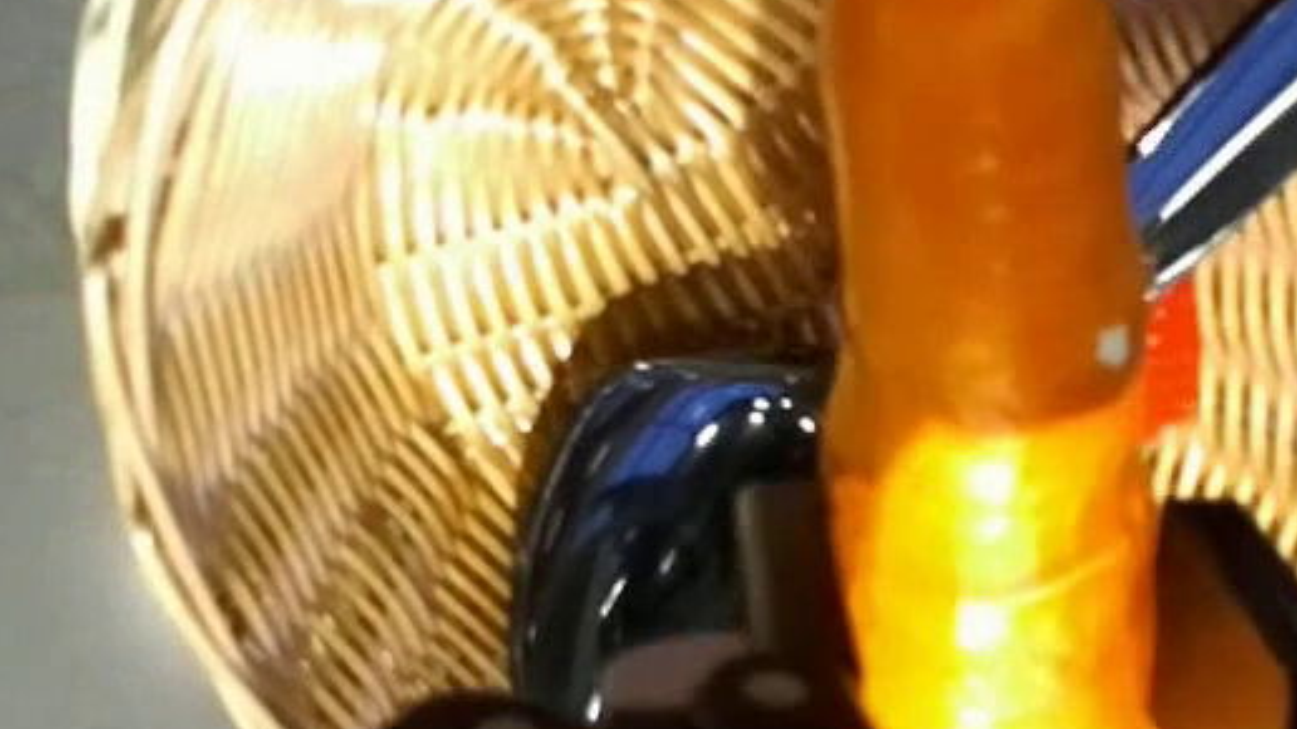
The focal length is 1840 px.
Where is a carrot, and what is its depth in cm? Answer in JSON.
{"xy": [981, 441], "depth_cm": 15.0}
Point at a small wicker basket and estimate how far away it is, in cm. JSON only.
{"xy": [443, 94], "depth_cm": 24.7}
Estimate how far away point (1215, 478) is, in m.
0.29
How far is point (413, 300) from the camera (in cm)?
26.6
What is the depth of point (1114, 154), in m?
0.15
